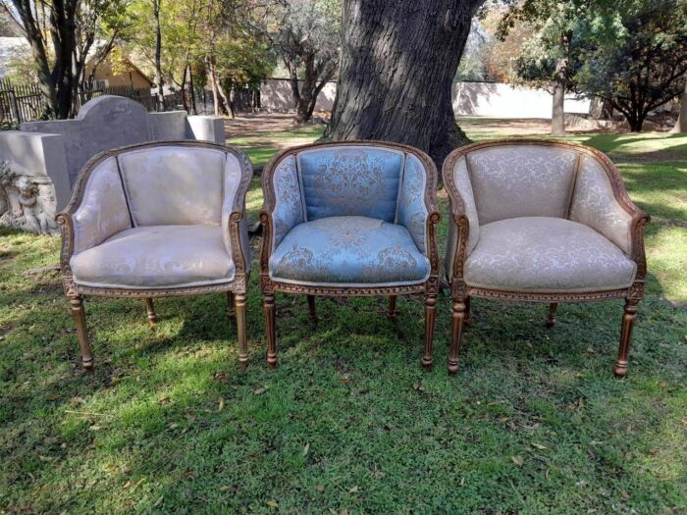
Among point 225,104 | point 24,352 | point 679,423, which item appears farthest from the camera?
point 225,104

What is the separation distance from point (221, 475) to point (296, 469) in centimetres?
29

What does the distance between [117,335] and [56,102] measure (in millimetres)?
9081

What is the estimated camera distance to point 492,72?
1585 inches

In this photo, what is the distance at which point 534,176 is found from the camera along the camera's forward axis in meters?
3.01

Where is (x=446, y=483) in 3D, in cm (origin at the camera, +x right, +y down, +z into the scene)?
(38, 84, 200)

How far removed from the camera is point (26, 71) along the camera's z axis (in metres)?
20.2

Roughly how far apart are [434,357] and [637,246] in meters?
1.12

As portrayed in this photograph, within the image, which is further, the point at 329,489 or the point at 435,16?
the point at 435,16

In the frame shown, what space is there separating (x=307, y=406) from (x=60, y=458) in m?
1.02

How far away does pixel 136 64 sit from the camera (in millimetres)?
24219

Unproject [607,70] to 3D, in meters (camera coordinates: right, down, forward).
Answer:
(8.07, -5.74, 16.44)

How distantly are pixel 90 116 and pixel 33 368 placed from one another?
4.09 meters

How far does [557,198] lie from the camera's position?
3.02 metres

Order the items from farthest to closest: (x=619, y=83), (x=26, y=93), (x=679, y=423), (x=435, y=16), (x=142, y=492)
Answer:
1. (x=619, y=83)
2. (x=26, y=93)
3. (x=435, y=16)
4. (x=679, y=423)
5. (x=142, y=492)

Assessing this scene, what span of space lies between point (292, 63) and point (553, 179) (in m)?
20.3

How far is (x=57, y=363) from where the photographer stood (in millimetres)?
2844

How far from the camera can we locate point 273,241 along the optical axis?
2.69 meters

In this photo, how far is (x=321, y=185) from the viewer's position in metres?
3.07

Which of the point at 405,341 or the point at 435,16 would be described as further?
the point at 435,16

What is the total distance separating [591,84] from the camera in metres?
16.9

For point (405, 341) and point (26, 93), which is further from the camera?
point (26, 93)

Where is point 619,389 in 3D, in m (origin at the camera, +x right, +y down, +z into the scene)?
(1.33, 0.64, 2.58)
